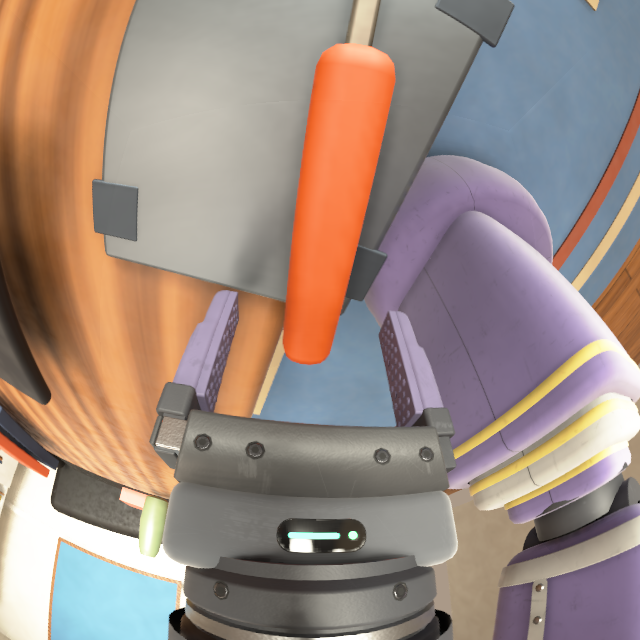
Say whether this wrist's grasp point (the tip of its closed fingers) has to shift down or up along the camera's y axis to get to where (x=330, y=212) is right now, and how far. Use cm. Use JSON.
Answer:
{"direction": "up", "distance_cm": 3.2}

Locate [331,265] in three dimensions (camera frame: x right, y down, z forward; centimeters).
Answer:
(0.4, -1.9, 9.9)

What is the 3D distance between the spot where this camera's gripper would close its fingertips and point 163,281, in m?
0.09

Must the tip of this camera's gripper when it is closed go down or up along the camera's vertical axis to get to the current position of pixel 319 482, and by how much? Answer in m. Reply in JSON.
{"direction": "down", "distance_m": 0.040}

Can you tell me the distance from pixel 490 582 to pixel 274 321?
17.638 ft

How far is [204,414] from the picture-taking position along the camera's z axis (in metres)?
0.07

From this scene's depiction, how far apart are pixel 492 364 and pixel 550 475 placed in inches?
5.20

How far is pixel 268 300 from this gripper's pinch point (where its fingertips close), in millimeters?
34

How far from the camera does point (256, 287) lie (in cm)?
13.7

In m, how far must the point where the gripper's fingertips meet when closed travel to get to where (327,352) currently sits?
0.02

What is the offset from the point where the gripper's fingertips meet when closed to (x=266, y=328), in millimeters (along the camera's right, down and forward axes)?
(-29, 8, 37)

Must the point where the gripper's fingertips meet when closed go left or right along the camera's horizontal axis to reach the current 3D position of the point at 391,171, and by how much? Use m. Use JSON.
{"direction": "right", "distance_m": 0.032}

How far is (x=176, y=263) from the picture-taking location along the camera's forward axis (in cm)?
12.5

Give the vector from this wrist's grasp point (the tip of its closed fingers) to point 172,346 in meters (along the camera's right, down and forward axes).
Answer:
(-0.100, 0.021, 0.047)

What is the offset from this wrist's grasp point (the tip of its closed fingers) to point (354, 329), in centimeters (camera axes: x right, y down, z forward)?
(10.3, 3.0, 67.1)

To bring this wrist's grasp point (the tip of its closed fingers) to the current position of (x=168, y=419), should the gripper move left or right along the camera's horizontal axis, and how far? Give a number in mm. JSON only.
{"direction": "left", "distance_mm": 40}

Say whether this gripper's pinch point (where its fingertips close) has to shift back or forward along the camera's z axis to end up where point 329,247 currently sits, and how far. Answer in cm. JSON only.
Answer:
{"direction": "back", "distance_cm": 3.6}

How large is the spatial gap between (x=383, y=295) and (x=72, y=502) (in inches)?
122.99

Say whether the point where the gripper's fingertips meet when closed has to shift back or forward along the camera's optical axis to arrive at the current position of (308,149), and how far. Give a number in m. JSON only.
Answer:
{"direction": "back", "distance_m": 0.055}

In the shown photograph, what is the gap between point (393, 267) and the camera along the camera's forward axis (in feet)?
1.43
